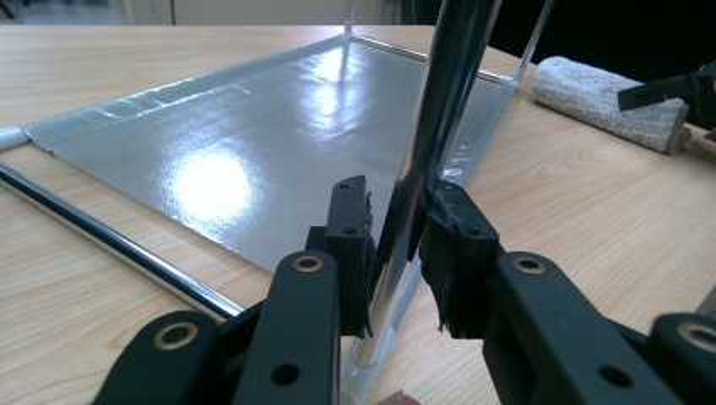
Taking depth into account, the spot at pixel (80, 361) and the spot at pixel (254, 44) are 44 centimeters apart.
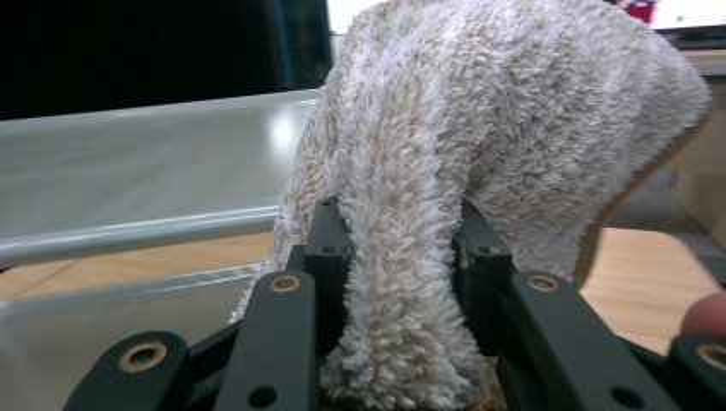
Taking depth into account, the spot at pixel (598, 64) and the spot at pixel (476, 165) are 4 centimeters apart.
